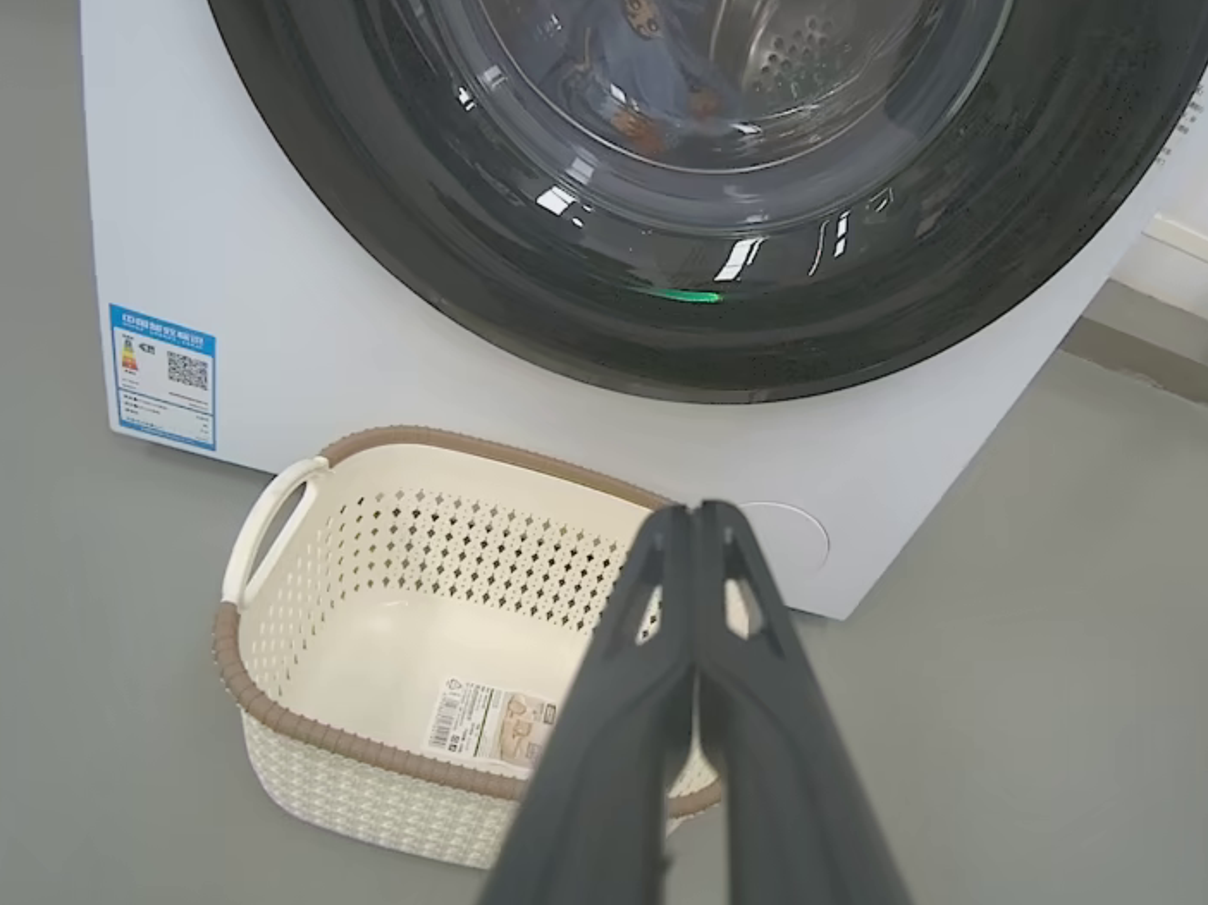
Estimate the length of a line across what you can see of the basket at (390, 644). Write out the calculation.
Physical span ≈ 22.4 cm
Opposite edges: (306, 820), (487, 445)
Apparent span = √((487 − 306)² + (820 − 445)²) = 416 px
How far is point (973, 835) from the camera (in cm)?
58.3
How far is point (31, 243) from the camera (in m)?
0.69
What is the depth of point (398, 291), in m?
0.49
